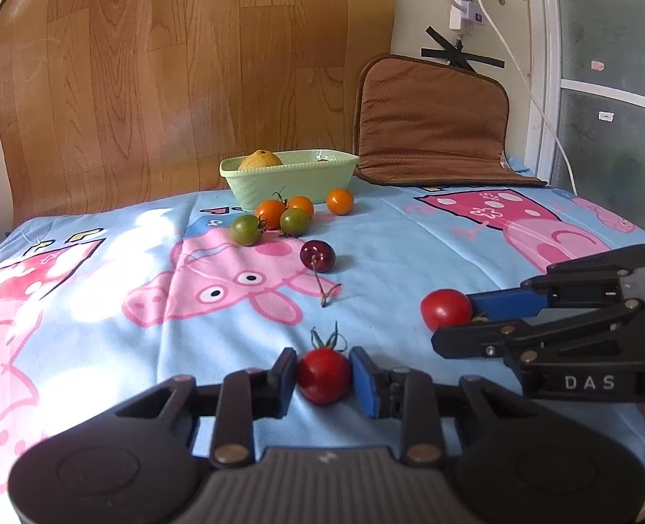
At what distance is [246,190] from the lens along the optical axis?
0.364 meters

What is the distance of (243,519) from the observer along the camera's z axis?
3.9 centimetres

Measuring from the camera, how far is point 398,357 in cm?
16.8

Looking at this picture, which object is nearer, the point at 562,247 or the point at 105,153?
the point at 562,247

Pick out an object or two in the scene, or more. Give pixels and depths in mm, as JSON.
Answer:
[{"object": "brown cushion", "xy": [433, 124], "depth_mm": 582}, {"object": "red tomato", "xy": [325, 376], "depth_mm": 135}, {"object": "blue cartoon-pig blanket", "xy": [407, 251], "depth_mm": 274}, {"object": "cherry", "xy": [317, 255], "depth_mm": 241}, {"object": "green dish", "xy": [289, 177], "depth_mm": 364}]

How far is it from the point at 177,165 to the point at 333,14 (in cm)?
37.6

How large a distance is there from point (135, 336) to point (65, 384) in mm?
59

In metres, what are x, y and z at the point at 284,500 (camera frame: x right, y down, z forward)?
(-0.007, 0.040, 0.044)

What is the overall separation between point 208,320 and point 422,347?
0.132 m

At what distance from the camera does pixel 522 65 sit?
0.580 meters

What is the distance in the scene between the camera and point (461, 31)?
19.16 inches

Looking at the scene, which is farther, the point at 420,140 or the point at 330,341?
the point at 420,140

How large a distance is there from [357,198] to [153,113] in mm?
376

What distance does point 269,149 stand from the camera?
55.2cm

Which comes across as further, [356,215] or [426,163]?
[426,163]

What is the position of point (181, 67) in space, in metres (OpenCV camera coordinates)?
(-0.230, -0.323, 0.429)

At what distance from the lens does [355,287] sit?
0.228 metres

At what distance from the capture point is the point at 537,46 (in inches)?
21.11
